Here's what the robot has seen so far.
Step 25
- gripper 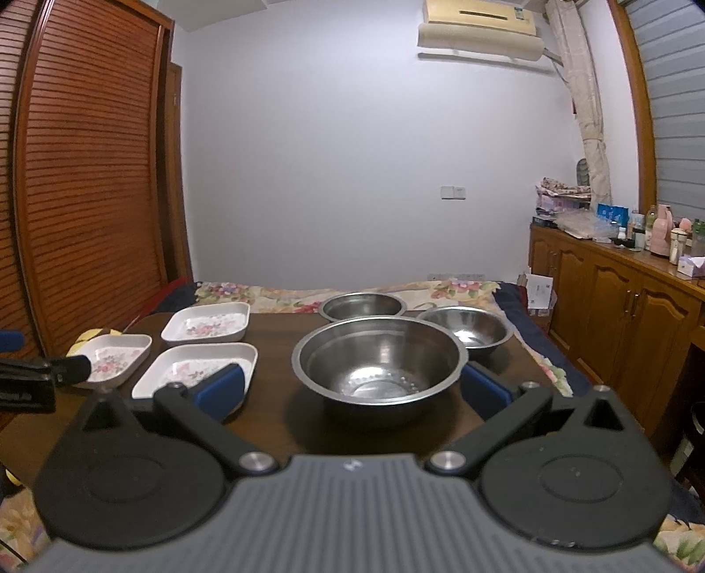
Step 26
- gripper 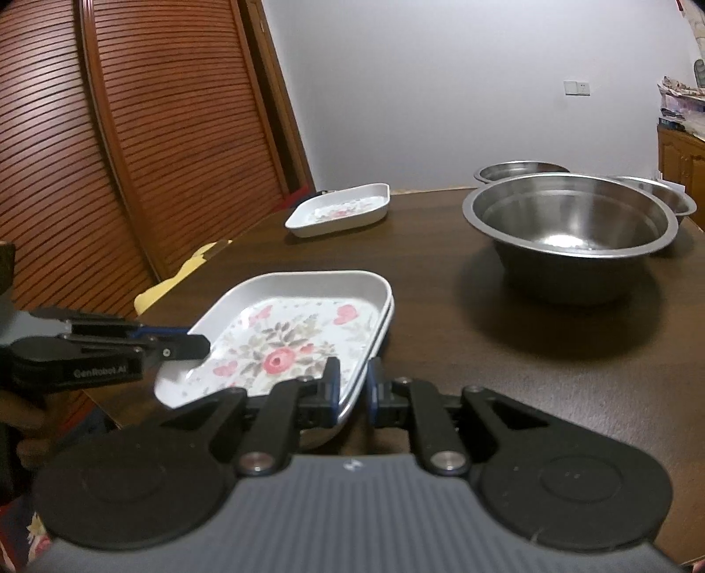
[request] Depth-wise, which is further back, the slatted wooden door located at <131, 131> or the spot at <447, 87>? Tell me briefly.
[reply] Looks like the spot at <447, 87>.
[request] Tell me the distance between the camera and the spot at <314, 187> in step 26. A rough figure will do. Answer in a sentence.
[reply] The depth is 2.4 m.
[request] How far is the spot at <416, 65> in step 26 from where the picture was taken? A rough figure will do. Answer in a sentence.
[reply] The camera is 1.7 m from the spot at <416, 65> in step 26.
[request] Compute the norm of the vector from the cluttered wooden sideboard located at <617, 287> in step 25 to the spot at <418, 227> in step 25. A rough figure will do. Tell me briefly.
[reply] Just about 1.4 m.
